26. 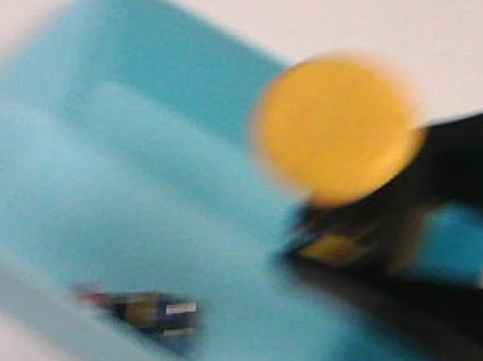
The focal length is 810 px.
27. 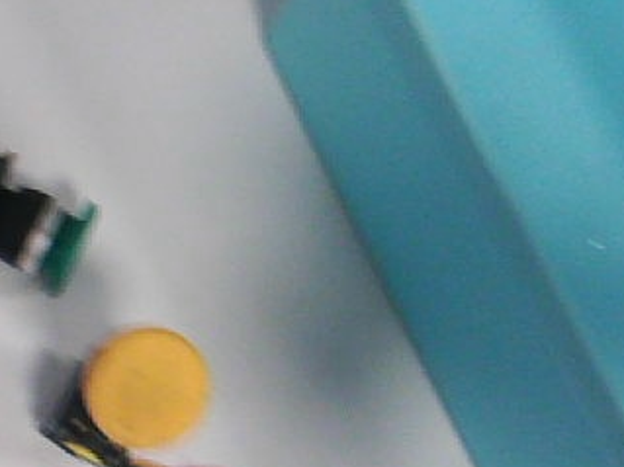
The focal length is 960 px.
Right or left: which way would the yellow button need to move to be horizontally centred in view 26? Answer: left
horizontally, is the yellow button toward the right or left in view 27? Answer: left
